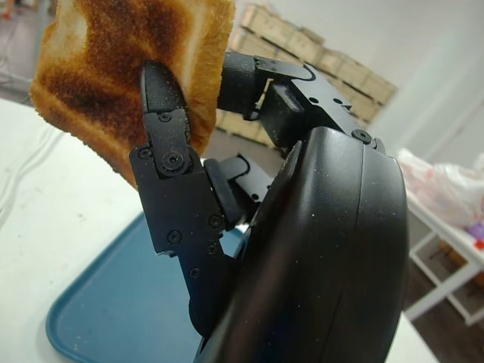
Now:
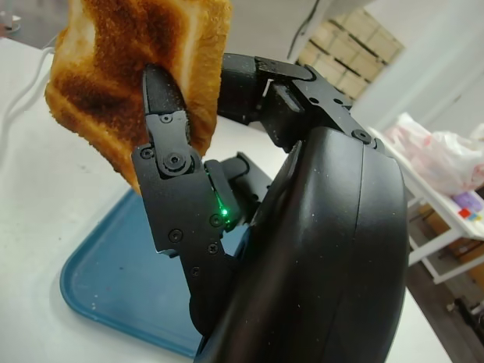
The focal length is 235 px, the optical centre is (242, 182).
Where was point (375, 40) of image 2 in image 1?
[368, 85]
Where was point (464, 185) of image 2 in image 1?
[475, 216]
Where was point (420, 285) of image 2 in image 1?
[451, 328]
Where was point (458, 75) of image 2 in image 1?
[455, 108]
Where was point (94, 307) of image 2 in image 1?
[76, 348]
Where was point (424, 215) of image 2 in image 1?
[445, 251]
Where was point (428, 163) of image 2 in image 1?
[435, 196]
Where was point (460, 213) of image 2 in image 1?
[476, 245]
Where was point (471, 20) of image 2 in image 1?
[459, 58]
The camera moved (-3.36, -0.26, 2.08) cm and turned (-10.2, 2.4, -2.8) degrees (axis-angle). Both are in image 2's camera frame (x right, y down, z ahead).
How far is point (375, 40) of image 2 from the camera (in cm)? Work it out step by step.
In image 1: (368, 85)
Lens distortion: small
Without the rotation = (368, 85) rotated by (10.2, -2.4, 2.8) degrees = (372, 41)
Disparity in x = 372 − 375 = -3 px, too small to triangulate
Estimated depth ≈ 315.8 cm
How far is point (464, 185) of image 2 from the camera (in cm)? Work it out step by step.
In image 1: (475, 216)
Lens distortion: too large to triangulate
Estimated depth ≈ 119.5 cm
